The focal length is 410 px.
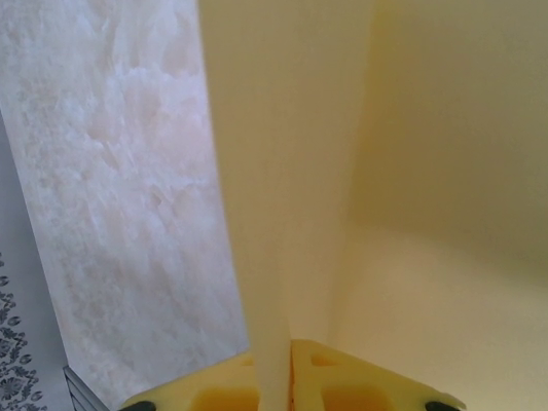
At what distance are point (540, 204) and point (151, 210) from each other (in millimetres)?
213

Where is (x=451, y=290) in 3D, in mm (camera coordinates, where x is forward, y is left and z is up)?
(114, -51, -25)

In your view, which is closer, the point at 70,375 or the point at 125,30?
the point at 125,30

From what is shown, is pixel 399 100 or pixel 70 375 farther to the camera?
pixel 70 375

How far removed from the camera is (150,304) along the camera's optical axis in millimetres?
294

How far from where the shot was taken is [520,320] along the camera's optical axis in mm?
103

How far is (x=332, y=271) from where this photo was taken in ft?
0.466

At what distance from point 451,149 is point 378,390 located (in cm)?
6.7

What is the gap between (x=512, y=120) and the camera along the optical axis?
0.308 ft

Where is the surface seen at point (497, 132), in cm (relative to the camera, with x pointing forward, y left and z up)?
(9.7, -5.5, 1.8)

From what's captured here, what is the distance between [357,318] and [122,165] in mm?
193

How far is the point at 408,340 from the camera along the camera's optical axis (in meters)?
0.130

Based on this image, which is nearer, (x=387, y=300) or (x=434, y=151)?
(x=434, y=151)

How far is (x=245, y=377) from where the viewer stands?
72 mm

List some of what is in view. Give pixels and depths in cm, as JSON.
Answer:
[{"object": "paper plane", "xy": [454, 160], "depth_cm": 10.6}]

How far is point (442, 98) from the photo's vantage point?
0.343 ft

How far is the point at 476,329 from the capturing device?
112 mm

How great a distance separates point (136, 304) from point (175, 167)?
0.144m
